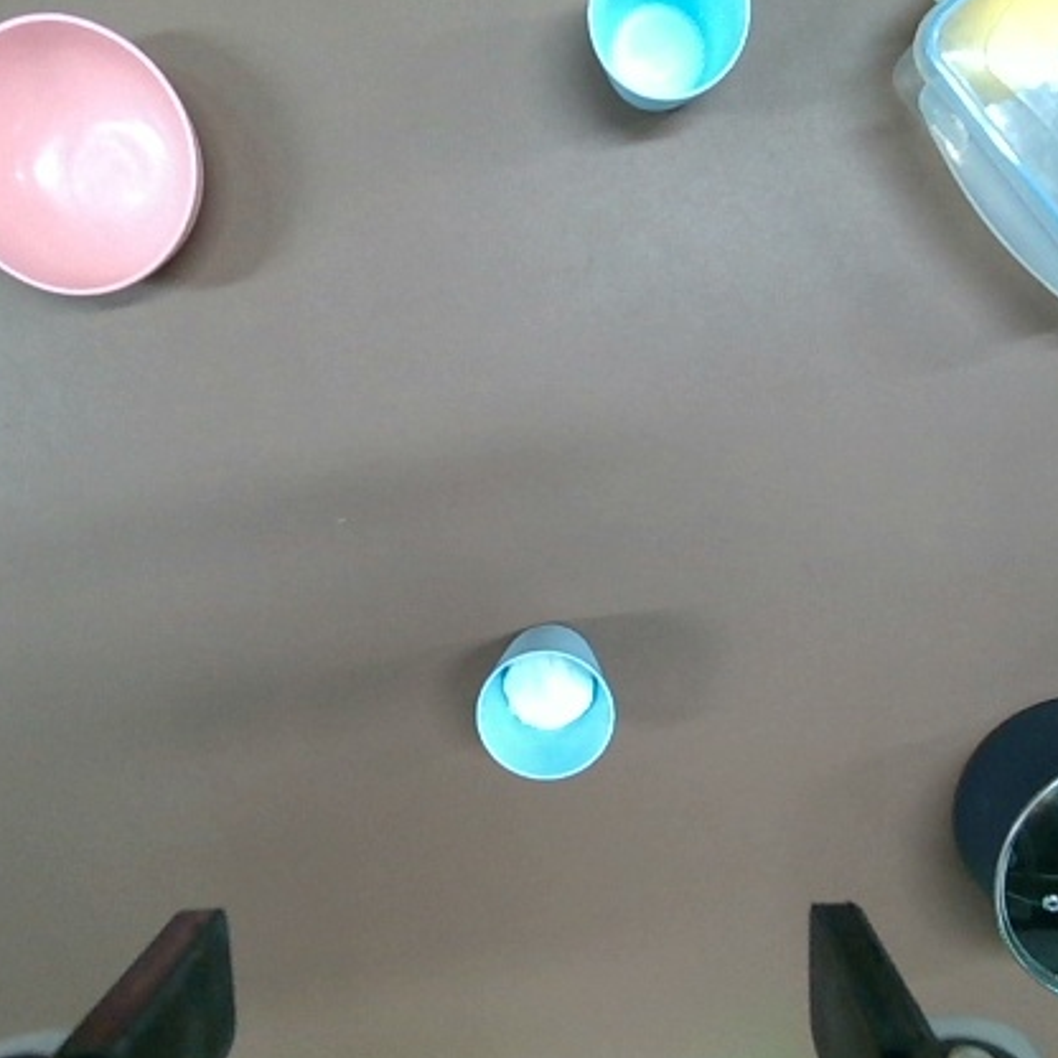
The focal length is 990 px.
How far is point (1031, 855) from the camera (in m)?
0.595
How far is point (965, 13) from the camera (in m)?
0.488
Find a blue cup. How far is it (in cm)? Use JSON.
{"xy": [545, 708], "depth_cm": 61.5}
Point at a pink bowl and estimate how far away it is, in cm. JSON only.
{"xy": [64, 143], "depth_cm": 53.2}
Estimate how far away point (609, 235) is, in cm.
56.0
